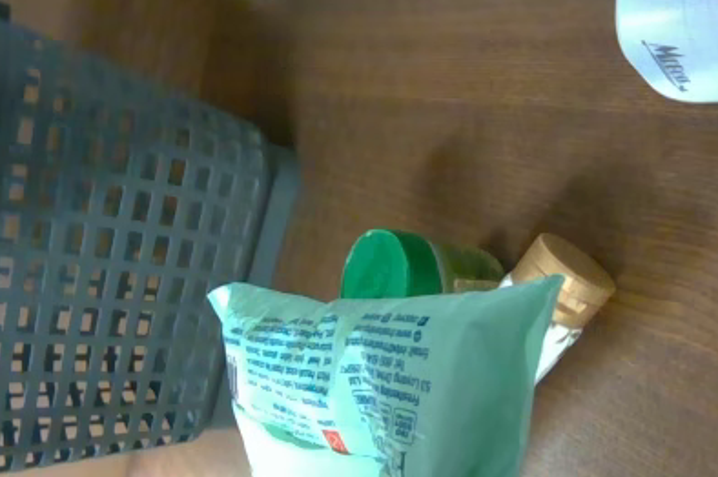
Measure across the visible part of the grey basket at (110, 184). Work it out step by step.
True size: about 35.3 cm
Opposite edges: (70, 462), (123, 70)
Size in the image = sqrt((123 - 70)^2 + (462 - 70)^2) = 396 px
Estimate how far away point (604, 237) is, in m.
0.319
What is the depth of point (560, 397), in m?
0.329
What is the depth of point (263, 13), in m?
0.722
